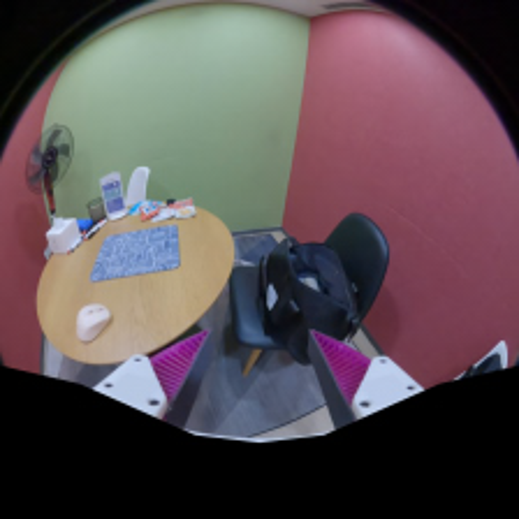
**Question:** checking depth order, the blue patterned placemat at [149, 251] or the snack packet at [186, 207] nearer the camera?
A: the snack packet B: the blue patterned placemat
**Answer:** B

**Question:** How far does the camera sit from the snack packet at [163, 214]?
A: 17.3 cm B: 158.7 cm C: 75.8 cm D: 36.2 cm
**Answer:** C

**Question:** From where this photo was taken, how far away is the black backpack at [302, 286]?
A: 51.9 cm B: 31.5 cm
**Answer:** A

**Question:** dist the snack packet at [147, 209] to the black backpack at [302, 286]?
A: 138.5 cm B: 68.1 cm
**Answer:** B

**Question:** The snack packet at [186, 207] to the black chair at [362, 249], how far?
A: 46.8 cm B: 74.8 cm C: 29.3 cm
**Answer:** B

